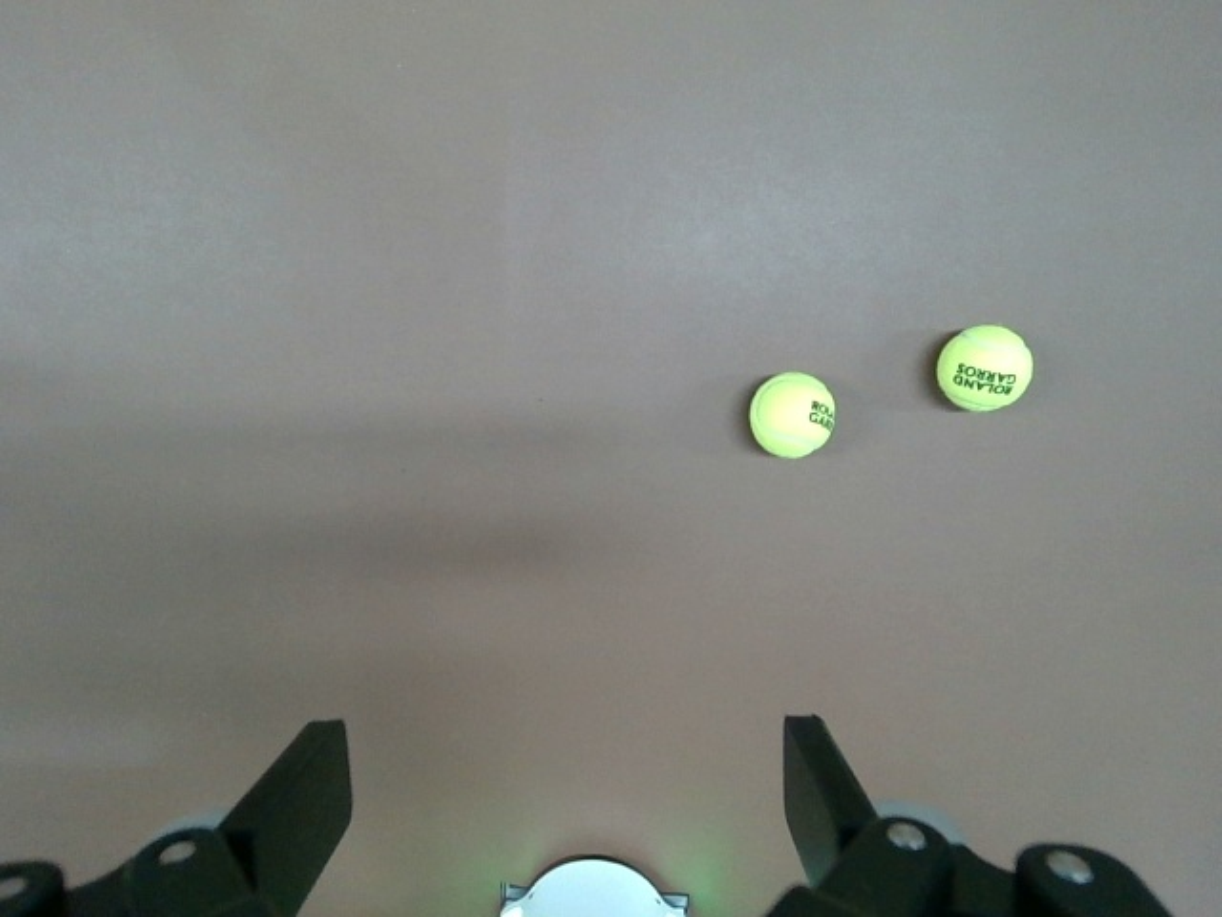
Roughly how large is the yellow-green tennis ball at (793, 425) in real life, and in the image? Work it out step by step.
Physical size ≈ 6.6 cm
Edges: (793, 373), (793, 457)
Size in the image = 457 - 373 = 84 px
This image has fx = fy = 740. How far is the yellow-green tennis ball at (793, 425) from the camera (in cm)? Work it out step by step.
Distance from the camera = focal length * physical size / size in the image = 740 * 6.6 / 84 = 58.1 cm
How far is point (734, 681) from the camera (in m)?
0.68
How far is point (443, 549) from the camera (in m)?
0.67
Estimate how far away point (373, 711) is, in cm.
70.1
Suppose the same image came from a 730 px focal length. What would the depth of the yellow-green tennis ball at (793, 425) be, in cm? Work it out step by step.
Distance from the camera = focal length * physical size / size in the image = 730 * 6.6 / 84 = 57.4 cm
